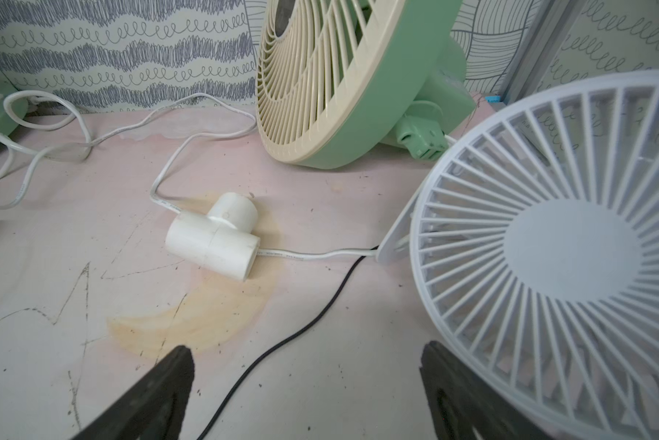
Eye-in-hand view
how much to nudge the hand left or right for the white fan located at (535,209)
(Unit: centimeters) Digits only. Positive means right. +9.8
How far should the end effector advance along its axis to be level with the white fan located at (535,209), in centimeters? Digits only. 3.3
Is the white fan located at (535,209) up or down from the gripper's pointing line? up
